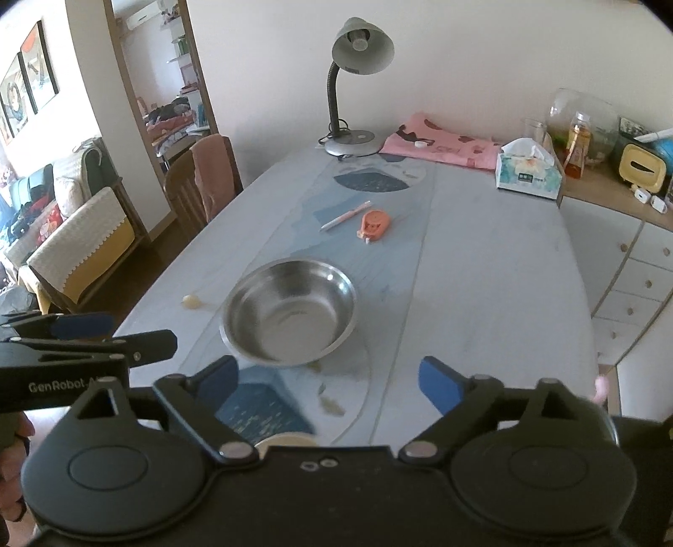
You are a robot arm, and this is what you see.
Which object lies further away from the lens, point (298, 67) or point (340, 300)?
Point (298, 67).
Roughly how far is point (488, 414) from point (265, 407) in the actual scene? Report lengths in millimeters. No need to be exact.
~346mm.
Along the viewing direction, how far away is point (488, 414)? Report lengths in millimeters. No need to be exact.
~70mm.
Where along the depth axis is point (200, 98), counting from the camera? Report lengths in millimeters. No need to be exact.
~2465mm.
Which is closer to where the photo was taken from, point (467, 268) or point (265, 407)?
Point (265, 407).
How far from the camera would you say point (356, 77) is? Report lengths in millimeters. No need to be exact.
~885mm.
